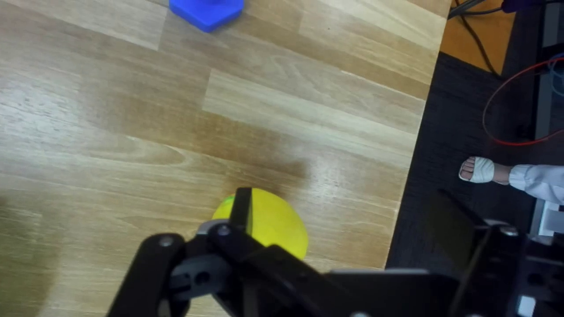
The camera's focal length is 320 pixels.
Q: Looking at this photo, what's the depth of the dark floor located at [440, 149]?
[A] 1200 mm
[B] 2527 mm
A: [A]
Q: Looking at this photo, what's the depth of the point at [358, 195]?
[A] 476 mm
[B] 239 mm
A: [B]
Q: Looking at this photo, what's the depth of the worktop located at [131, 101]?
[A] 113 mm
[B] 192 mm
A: [B]
